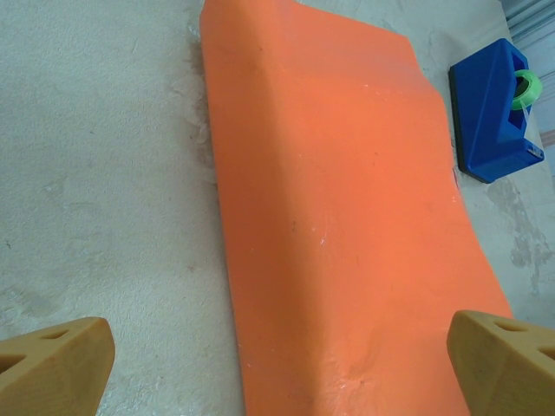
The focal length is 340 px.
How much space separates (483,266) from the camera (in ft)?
0.720

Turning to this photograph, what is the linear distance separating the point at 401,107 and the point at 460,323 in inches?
6.53

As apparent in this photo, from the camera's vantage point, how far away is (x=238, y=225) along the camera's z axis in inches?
7.46

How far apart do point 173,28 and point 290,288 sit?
0.188 metres

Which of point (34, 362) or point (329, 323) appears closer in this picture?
point (34, 362)

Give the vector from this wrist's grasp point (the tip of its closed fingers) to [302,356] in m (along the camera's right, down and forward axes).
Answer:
(0.012, 0.033, 0.057)

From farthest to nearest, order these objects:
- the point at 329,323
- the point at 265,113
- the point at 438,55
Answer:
the point at 438,55 → the point at 265,113 → the point at 329,323

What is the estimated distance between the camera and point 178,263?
7.55 inches

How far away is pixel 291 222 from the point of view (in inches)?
6.26

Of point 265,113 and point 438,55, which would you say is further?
point 438,55

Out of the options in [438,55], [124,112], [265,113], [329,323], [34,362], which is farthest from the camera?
[438,55]

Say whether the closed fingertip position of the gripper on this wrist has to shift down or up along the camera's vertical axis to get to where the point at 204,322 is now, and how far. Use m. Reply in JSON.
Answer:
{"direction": "down", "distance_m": 0.032}

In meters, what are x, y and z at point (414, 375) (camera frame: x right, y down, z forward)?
(0.070, 0.085, 0.168)

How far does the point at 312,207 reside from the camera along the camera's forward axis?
0.529ft

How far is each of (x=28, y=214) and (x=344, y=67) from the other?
0.187m

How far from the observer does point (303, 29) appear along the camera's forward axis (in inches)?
7.76

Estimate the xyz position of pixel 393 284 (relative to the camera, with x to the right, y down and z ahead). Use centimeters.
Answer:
(6.2, 4.1, 17.6)

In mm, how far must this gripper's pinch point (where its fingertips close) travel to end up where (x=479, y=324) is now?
51

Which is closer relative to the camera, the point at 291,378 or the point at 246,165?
the point at 291,378

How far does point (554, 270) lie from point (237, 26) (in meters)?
0.542

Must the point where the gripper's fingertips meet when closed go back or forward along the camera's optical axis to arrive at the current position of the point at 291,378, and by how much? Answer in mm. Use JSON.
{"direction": "forward", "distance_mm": 62}

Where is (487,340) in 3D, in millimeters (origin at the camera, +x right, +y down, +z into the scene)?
(49, 31, 77)

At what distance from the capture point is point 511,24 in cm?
67.2

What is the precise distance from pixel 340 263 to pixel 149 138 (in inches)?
5.16

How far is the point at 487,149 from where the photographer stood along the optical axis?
37.1 centimetres

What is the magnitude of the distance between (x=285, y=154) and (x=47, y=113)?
0.125 m

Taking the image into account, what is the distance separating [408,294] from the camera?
0.180m
